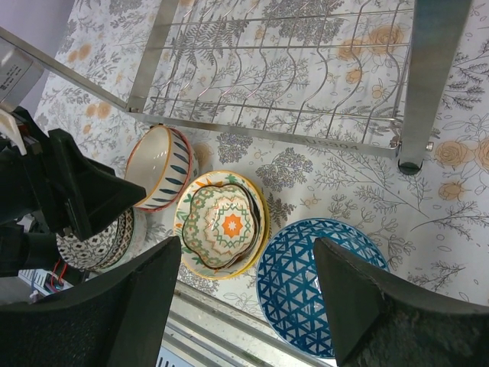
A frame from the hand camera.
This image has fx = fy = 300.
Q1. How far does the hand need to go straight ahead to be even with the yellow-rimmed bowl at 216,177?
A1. About 150 millimetres.

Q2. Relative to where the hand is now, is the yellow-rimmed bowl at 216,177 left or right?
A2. Left.

